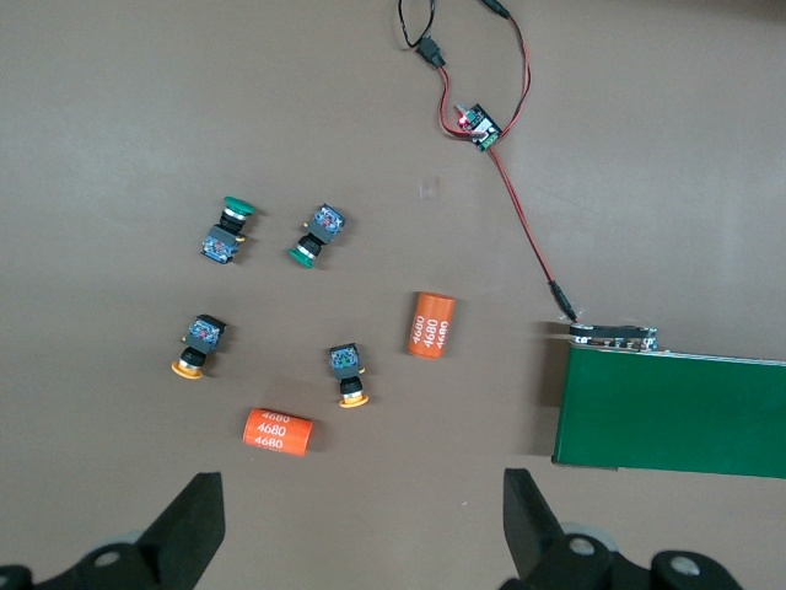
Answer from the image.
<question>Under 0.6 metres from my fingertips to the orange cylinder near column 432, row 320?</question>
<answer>yes</answer>
